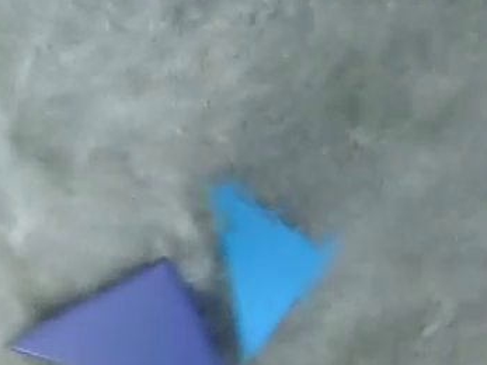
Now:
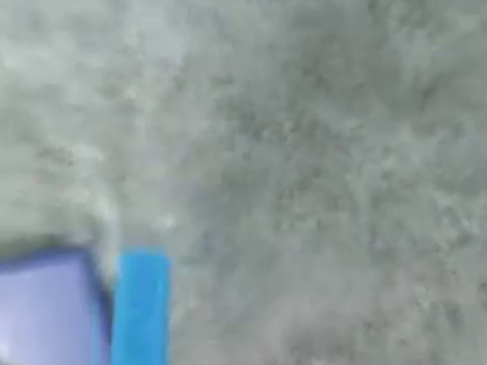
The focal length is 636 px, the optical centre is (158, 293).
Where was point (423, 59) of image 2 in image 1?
[426, 91]
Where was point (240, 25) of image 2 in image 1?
[286, 68]
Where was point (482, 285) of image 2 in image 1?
out of view
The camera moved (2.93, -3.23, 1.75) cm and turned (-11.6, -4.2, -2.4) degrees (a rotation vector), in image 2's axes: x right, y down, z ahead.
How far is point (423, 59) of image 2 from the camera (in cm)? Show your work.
Same point in image 1: (426, 91)
Lens distortion: small
Without the rotation = (426, 91) rotated by (11.6, 4.2, 2.4) degrees = (523, -59)
Shift in y = -59 − 59 = -118 px
Pixels from centre = -59 − 293 = -352 px
Depth = (focal length × move down − pixels from centre × move ahead) ÷ shift = (636 × (-3.23) − (-352) × 1.75) ÷ (-118) = (-2054.28 − (-616)) ÷ (-118) = -1438.28 ÷ (-118) = 12.2 cm
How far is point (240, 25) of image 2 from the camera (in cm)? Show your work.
Same point in image 1: (286, 68)
Lens distortion: small
Without the rotation = (286, 68) rotated by (11.6, 4.2, 2.4) degrees = (365, -89)
Shift in x = 365 − 240 = 125 px
Pixels from centre = 365 − 158 = 207 px
Depth = (focal length × move right − pixels from centre × move ahead) ÷ shift = (636 × 2.93 − 207 × 1.75) ÷ 125 = (1863.48 − 362.25) ÷ 125 = 1501.23 ÷ 125 = 12.0 cm
